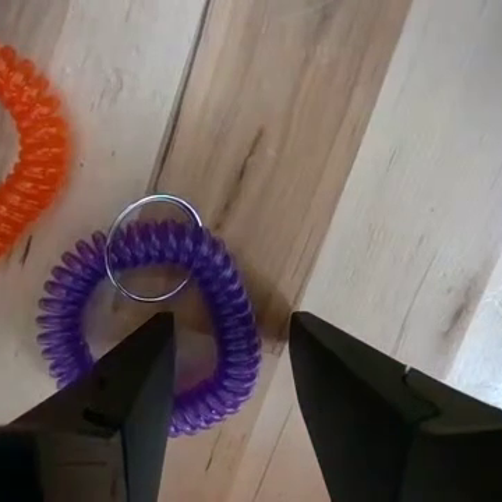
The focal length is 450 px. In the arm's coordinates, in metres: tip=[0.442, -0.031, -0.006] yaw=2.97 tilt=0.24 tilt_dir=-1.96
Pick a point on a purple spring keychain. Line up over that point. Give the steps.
Purple spring keychain: at (155, 243)
Spot straight below the gripper: (240, 328)
Gap right in the image ~ -0.020 m
Gap up in the image ~ 0.022 m
Image right, in the arm's axes = (cos(yaw), sin(yaw)) = (cos(2.97), sin(2.97)) = (-0.985, 0.171)
Image up, in the arm's axes = (-sin(yaw), cos(yaw)) = (-0.171, -0.985)
Move = gap right * image right + gap up * image up = -0.020 * (-0.985, 0.171) + 0.022 * (-0.171, -0.985) = (0.016, -0.025) m
New position = tip + move = (0.442, -0.031) + (0.016, -0.025) = (0.458, -0.056) m
Distance to move = sqrt(0.016**2 + (-0.025)**2) = 0.030 m
Lined up already (within 0.02 m)? 0.030 >= 0.02, so no
